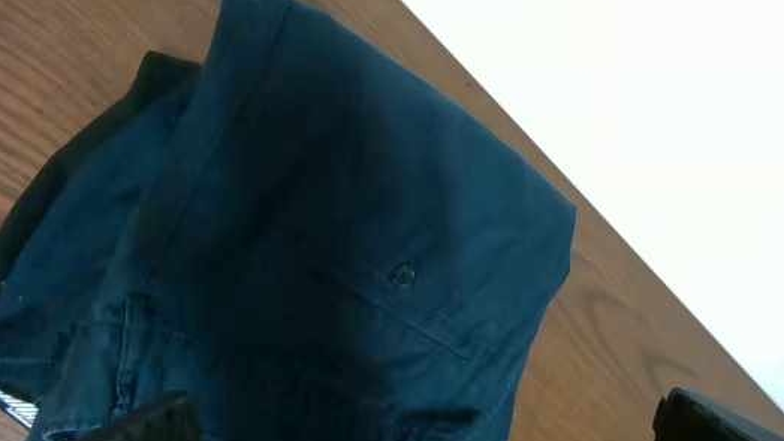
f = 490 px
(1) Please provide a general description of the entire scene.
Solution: A dark blue garment with a visible button lies on a brown wood-grain surface. A plain white area lies beyond the edge of the surface at the upper right. Dark parts, probably belonging to the gripper, are visible along the bottom of the view.
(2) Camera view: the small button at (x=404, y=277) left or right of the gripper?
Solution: left
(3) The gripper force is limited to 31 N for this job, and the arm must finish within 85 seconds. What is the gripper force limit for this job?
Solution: 31 N
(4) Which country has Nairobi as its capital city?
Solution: Kenya
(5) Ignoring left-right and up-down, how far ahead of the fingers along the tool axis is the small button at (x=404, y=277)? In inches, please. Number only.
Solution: 6.8
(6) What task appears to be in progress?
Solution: Handling or folding a garment
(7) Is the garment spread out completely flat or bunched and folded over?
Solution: Bunched and folded over
